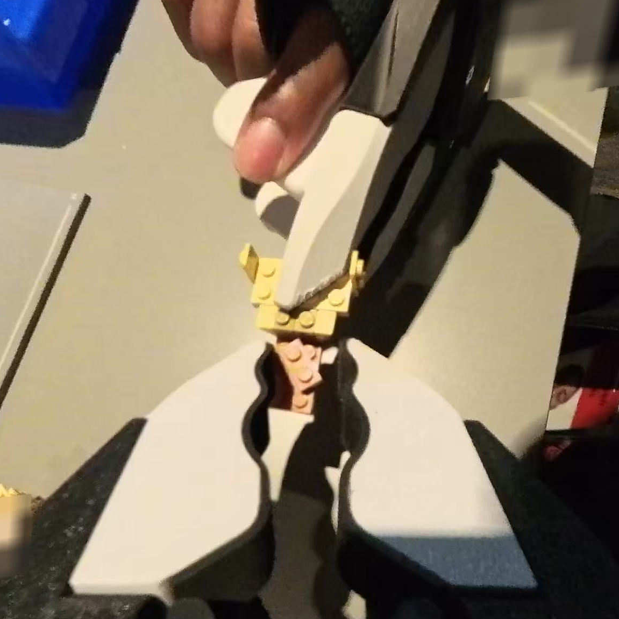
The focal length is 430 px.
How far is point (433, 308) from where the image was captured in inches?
8.45

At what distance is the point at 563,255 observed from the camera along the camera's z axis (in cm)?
21.7

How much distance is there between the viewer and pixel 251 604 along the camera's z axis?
16.9 centimetres

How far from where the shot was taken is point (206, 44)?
168 mm

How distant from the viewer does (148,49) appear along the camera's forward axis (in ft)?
1.024

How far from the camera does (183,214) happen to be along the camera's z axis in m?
0.257

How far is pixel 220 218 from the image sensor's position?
25.3 cm

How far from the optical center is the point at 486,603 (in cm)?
5.4

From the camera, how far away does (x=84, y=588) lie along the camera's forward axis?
56 mm
